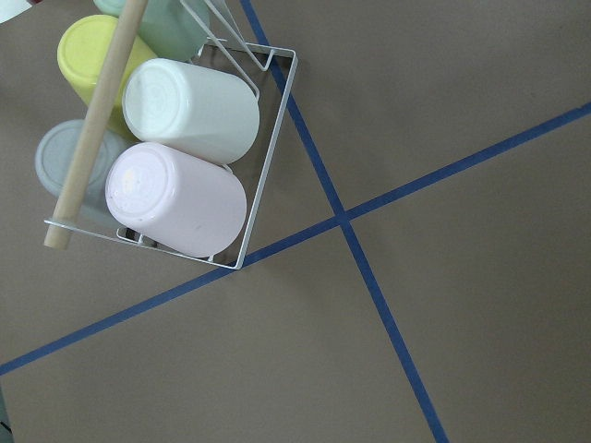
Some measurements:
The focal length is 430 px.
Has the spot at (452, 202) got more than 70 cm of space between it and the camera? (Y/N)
N
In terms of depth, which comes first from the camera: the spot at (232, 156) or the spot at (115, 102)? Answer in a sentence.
Of the two, the spot at (232, 156) and the spot at (115, 102), the one nearest the camera is the spot at (115, 102).
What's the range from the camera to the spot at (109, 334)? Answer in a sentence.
The photo places the spot at (109, 334) at a depth of 43.2 cm.
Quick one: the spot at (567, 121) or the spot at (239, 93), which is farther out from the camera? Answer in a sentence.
Checking the spot at (239, 93) against the spot at (567, 121), the farther from the camera turns out to be the spot at (567, 121).
